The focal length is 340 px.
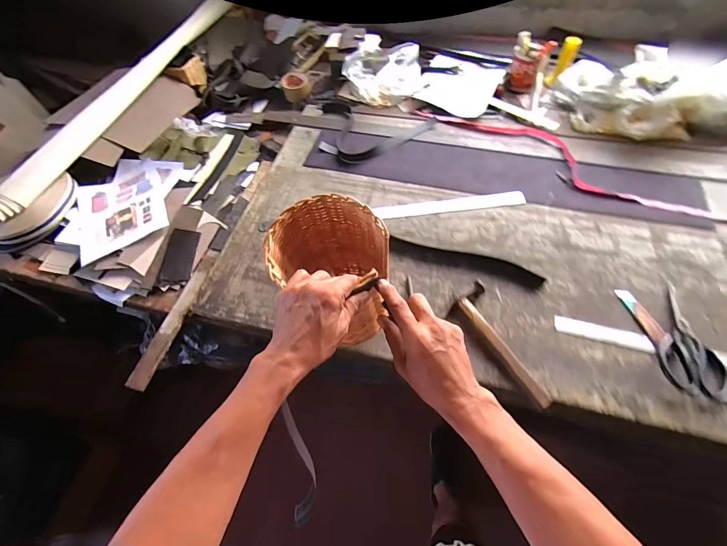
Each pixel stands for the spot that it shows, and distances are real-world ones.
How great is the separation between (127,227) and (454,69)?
42.75 inches

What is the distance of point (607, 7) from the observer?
3.695 feet

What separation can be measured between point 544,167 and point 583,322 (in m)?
0.44

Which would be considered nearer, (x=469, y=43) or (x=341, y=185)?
(x=341, y=185)

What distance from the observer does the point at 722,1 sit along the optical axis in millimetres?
1060

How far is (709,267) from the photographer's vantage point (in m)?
0.70

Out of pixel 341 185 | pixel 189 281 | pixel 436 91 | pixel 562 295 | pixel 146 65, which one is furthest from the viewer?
pixel 146 65

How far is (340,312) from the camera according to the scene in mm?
370

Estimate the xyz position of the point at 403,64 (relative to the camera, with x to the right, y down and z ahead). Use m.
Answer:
(0.122, -0.636, 1.050)

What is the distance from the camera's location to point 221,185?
95.3cm

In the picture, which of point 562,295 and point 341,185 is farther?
point 341,185

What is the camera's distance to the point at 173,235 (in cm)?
84.2

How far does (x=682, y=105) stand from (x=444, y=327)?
3.379 feet

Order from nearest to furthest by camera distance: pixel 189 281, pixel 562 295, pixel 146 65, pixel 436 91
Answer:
pixel 562 295 < pixel 189 281 < pixel 436 91 < pixel 146 65

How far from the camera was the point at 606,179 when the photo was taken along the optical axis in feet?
2.86

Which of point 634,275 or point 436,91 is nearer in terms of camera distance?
point 634,275

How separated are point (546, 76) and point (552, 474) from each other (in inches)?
47.66

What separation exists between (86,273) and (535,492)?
0.98m

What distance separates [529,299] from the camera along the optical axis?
0.69m

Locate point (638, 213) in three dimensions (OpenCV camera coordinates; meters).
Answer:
(0.641, -0.139, 0.802)

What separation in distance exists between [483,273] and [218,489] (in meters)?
0.61

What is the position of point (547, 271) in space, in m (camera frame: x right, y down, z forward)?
(0.389, -0.003, 0.724)

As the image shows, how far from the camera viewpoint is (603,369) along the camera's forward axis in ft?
1.99
